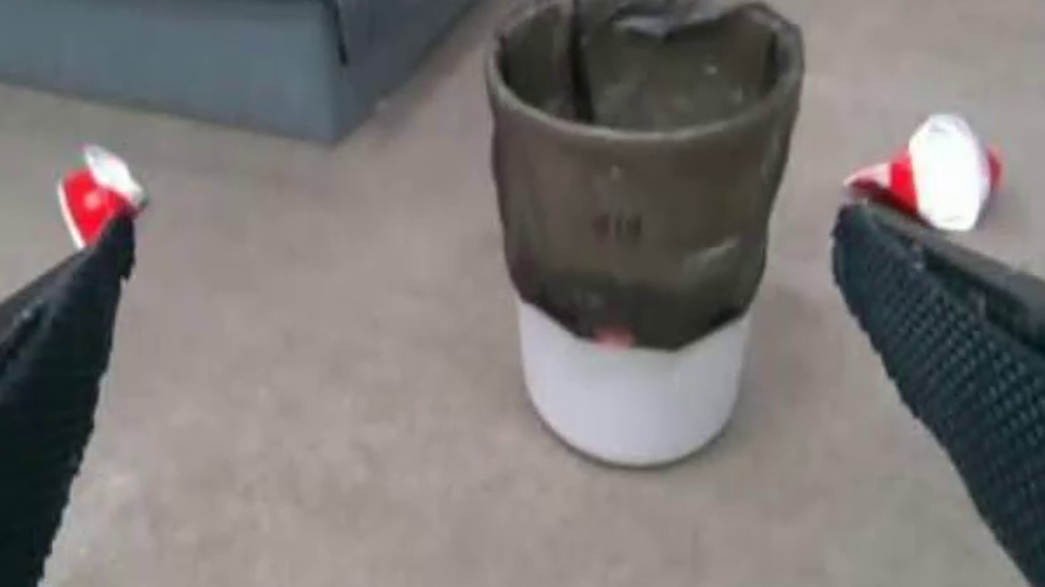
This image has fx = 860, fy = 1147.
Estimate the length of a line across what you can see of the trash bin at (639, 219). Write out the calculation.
Physical size ≈ 21.6 cm
Edges: (497, 189), (764, 246)
Apparent size = √((764 - 497)² + (246 - 189)²) = 273 px
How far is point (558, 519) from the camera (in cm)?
69.7
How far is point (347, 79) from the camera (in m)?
1.210
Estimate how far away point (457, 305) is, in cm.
94.6
